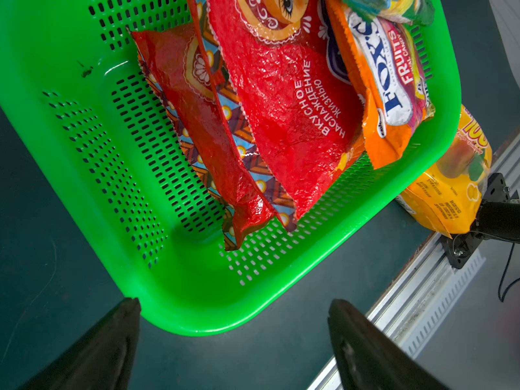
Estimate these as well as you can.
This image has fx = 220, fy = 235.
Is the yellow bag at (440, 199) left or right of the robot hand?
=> For the yellow bag, it's right.
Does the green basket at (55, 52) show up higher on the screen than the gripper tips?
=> Yes.
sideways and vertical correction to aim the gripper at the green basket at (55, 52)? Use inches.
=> Shift 5 inches to the left and 4 inches up.
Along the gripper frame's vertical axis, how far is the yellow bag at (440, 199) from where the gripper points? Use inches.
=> The gripper's vertical error to the yellow bag at (440, 199), expressed in its own frame, is 2 inches down.
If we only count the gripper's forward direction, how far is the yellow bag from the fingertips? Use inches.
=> About 7 inches.
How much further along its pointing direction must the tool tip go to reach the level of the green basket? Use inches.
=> Roughly 4 inches.
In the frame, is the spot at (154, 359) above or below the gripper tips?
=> The spot at (154, 359) appears below the gripper tips in the frame.
